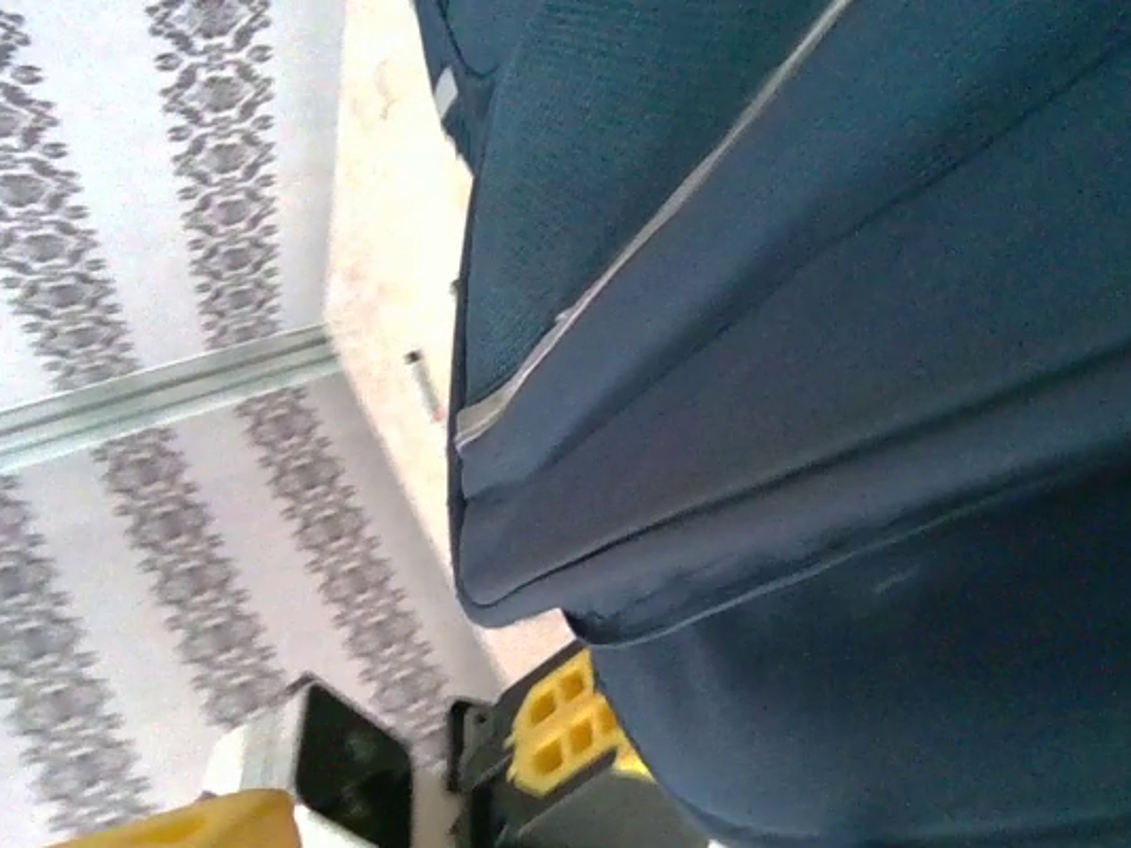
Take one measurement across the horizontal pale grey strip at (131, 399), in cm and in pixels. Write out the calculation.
True span ≈ 4.9 cm
Edges: (125, 377), (139, 429)
Span in pixels = √((139 − 125)² + (429 − 377)²) = 54 px
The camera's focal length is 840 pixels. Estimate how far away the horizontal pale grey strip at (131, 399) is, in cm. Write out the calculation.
Distance from the camera = focal length × true span / span in pixels = 840 × 4.9 / 54 = 76.2 cm
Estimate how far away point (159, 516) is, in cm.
78.5
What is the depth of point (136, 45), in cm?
48.7
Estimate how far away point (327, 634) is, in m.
0.801
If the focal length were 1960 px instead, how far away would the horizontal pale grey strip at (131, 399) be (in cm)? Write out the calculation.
Distance from the camera = focal length × true span / span in pixels = 1960 × 4.9 / 54 = 177.9 cm
